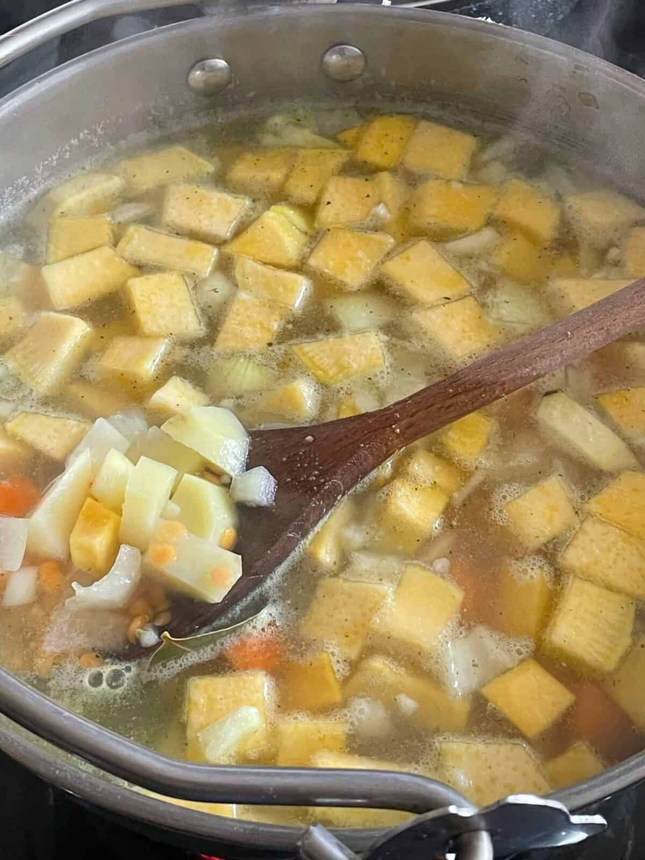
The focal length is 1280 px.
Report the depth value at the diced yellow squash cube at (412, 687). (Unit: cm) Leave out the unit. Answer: 30.8
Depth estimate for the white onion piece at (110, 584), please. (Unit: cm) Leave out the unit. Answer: 31.2
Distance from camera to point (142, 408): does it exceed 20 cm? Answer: yes
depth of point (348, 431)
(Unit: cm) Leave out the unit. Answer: 33.2
